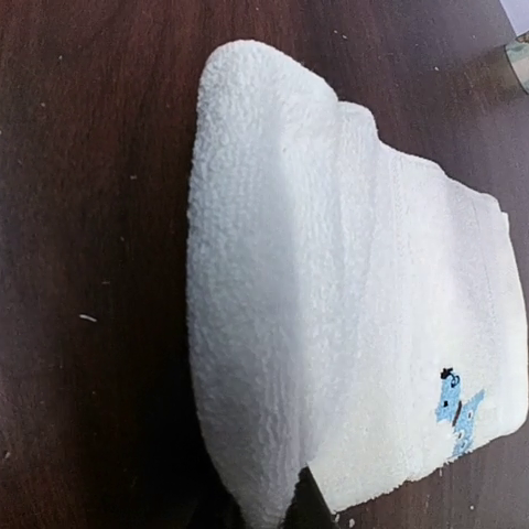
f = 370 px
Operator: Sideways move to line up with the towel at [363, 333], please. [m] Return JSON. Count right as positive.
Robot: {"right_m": 0.030}
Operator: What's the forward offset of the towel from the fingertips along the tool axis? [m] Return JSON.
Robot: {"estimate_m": 0.028}
